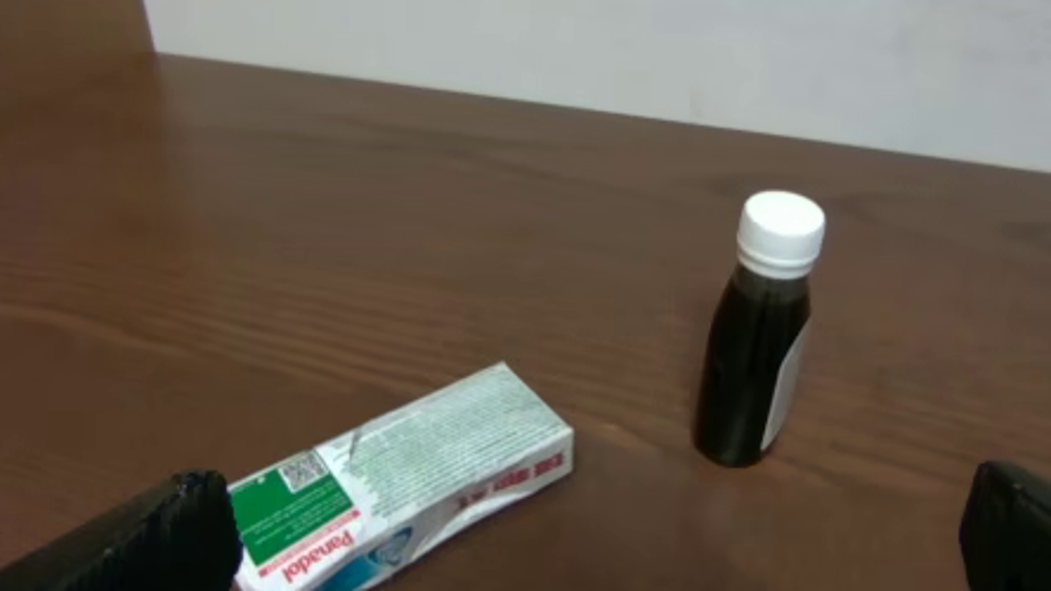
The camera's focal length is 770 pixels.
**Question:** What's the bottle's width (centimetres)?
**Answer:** Approx. 3.3 cm

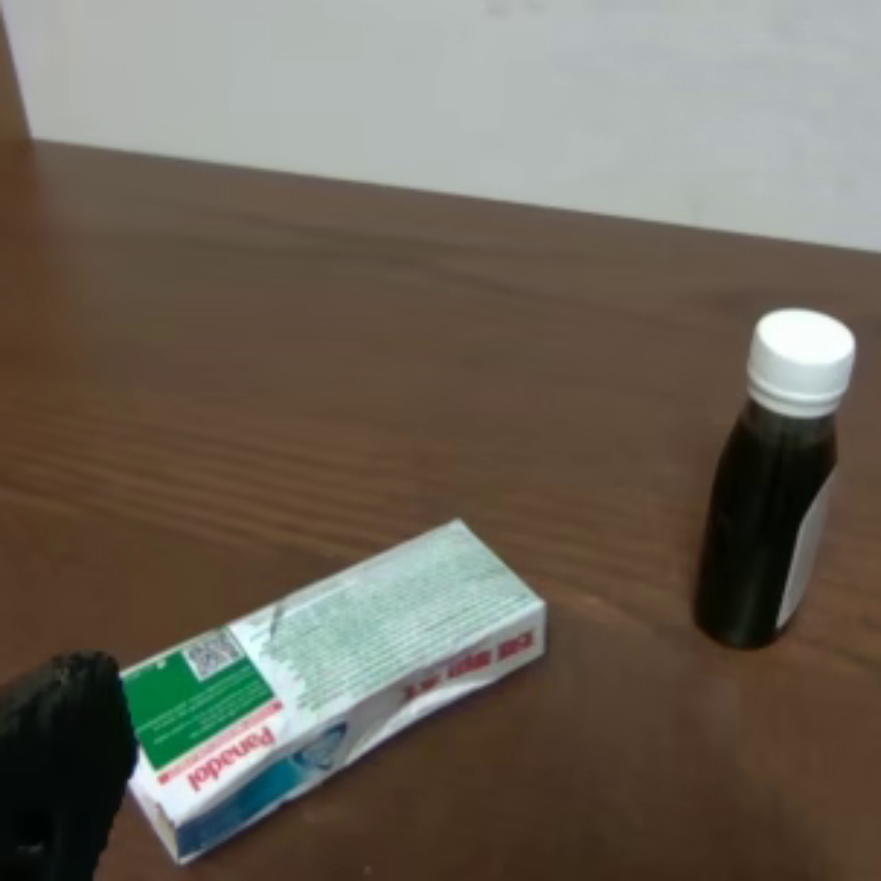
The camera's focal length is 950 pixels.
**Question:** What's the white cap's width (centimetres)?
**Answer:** Approx. 2.9 cm

